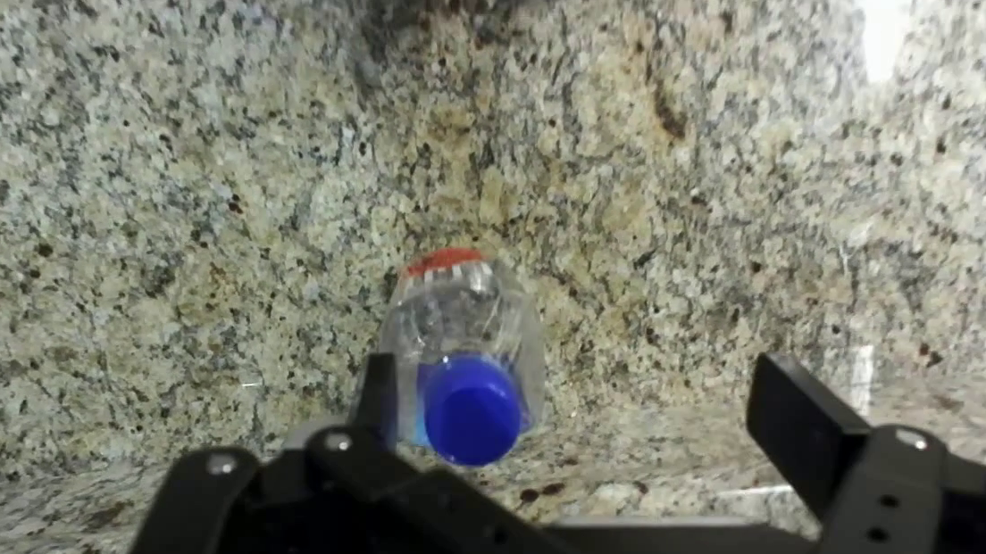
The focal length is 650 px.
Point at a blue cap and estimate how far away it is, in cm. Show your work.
Position in the image: (470, 388)
Opposite edges: (472, 356), (472, 465)
Size in the image = 465 − 356 = 109 px
Real size ≈ 3.4 cm
Distance = focal length × real size / size in the image = 650 × 3.4 / 109 = 20.3 cm
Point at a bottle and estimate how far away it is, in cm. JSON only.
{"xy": [462, 332], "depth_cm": 23.4}
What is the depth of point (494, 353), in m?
0.227
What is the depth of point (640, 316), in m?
0.382
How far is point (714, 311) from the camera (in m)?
0.383
